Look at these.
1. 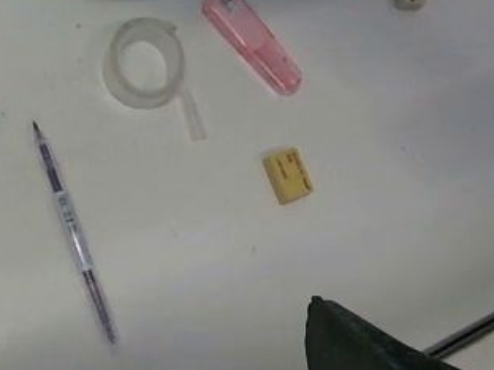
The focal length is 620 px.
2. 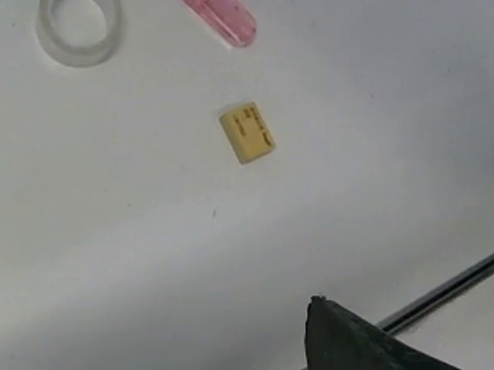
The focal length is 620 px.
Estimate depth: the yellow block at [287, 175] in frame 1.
41.3 cm.
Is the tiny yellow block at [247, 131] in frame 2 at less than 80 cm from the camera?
Yes.
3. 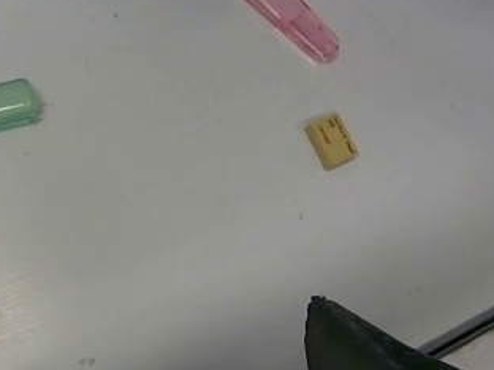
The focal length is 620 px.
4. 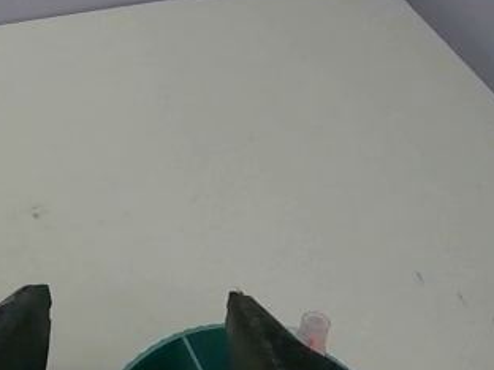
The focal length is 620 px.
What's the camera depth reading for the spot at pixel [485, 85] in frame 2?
49.2 cm.
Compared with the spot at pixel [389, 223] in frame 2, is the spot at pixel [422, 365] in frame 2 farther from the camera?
No.
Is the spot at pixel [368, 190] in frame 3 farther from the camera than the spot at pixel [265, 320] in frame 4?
Yes.
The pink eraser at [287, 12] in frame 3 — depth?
43.8 cm.
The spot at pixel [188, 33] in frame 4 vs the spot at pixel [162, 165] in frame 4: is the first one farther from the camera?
Yes.
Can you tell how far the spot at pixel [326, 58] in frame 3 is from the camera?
44.5 cm.
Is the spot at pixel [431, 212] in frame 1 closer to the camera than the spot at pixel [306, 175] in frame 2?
No.
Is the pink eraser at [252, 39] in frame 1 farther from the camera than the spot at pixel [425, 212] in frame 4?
No.
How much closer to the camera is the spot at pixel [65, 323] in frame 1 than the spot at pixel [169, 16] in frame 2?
5.5 cm.
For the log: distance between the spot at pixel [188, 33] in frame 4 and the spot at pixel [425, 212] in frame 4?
23.6 cm.
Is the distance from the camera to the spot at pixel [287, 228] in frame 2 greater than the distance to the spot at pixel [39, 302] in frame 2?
Yes.
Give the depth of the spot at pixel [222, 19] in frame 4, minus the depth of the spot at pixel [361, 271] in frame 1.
11.0 cm.
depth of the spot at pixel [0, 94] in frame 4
38.1 cm.
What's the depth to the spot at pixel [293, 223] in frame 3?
41.1 cm.
